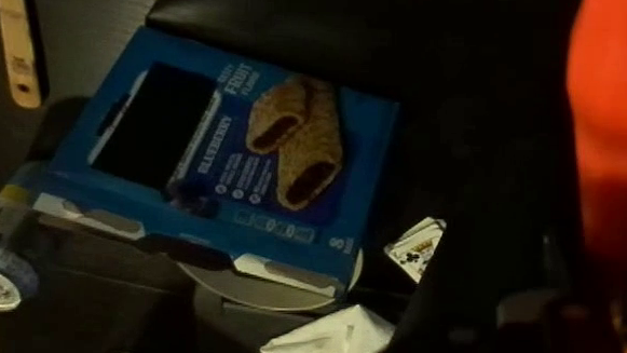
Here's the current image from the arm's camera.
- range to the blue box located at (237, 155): 57.9 centimeters
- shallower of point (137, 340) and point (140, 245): point (140, 245)
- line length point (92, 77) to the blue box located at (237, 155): 17.4 centimeters
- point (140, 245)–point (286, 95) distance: 15.3 centimeters
